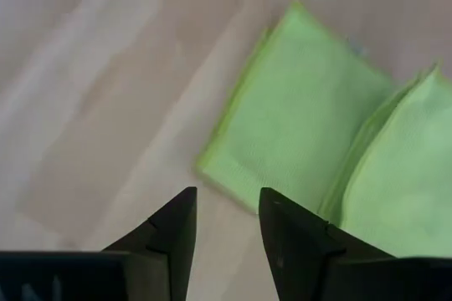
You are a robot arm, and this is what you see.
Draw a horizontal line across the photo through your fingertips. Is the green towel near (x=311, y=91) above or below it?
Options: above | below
above
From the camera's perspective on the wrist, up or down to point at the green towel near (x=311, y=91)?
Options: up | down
up
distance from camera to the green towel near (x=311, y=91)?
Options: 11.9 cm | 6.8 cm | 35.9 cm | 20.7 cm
20.7 cm
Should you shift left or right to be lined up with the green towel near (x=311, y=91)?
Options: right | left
right
